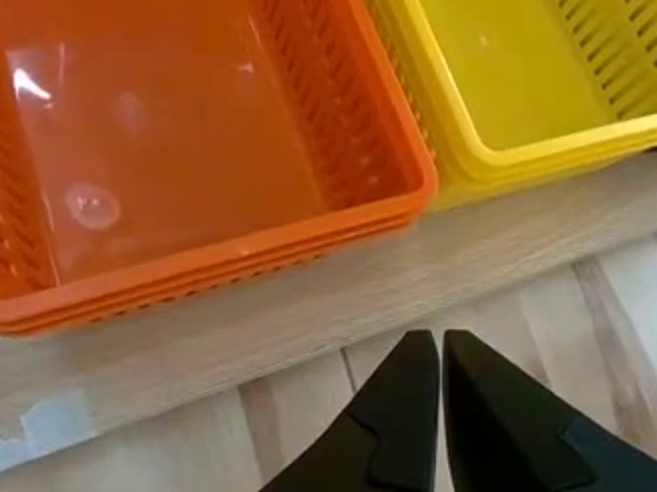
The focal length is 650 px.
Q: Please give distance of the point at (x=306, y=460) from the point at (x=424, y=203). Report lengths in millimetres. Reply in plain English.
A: The actual distance between the point at (x=306, y=460) and the point at (x=424, y=203) is close to 114 millimetres.
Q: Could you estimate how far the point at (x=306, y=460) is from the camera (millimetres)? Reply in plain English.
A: From where the picture was taken, the point at (x=306, y=460) is about 65 millimetres away.
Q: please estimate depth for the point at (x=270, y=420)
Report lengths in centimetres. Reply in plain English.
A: From the lens, the point at (x=270, y=420) is about 25.3 centimetres away.
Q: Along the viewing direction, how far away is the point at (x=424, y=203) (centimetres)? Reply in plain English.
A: The distance from the camera to the point at (x=424, y=203) is 17.0 centimetres.
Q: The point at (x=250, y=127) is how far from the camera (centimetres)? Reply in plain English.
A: The point at (x=250, y=127) appears at a camera distance of 23.5 centimetres.
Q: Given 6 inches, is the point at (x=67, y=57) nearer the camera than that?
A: No.
